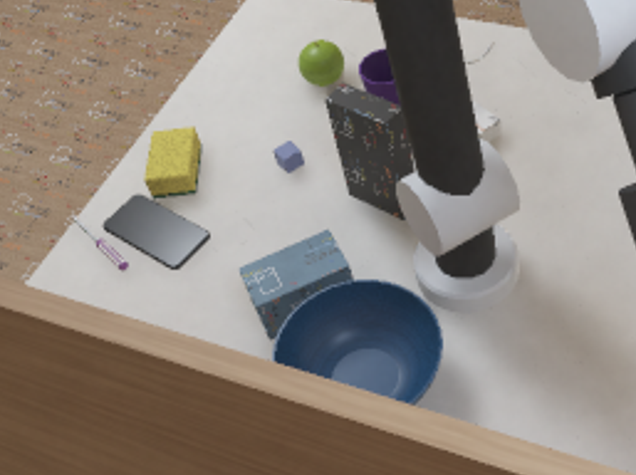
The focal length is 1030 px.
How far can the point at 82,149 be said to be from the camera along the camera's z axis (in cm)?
251.0

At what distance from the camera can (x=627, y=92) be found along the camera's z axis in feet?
2.33

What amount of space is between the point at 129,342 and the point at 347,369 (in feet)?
1.88

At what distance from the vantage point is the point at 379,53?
1.40 metres

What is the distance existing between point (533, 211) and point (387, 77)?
29.1 centimetres

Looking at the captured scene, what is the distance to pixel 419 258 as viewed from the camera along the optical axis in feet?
4.07

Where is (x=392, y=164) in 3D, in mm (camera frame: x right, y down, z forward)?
(91, -89, 1251)

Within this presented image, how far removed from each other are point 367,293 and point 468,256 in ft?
0.42

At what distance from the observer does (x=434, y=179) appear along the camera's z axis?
1093 mm

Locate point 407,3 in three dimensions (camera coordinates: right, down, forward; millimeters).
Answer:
(83, -217, 944)

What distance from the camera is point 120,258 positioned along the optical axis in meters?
1.37

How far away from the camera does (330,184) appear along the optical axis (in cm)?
139.9

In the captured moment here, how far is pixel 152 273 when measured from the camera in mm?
1358

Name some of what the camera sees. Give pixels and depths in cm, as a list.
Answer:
- sponge [174,162]: 142.7 cm
- phone [157,231]: 139.3 cm
- bowl [365,340]: 121.6 cm

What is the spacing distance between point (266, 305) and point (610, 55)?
0.61 meters
